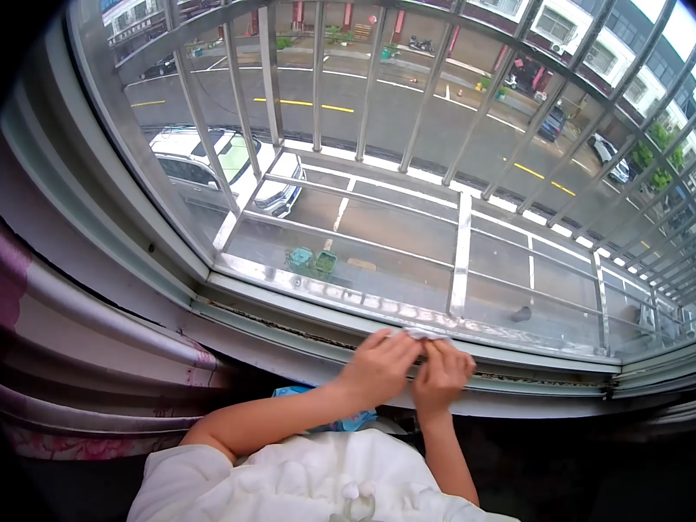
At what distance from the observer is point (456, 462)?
12.15 inches

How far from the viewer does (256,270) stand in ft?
1.754

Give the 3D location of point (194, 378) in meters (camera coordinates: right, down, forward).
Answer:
(-0.281, 0.205, 0.388)

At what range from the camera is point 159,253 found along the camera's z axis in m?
0.343

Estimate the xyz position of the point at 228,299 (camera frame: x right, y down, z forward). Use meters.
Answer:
(-0.232, 0.071, 0.475)

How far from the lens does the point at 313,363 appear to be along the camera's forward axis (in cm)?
47.2

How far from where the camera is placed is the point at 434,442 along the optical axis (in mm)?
327

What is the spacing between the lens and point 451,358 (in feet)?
1.134

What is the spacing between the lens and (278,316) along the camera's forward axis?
44.3 cm

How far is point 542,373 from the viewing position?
41.5 cm

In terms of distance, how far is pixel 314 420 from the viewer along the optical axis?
12.56 inches

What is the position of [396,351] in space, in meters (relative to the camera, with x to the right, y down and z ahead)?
(0.064, 0.124, 0.345)
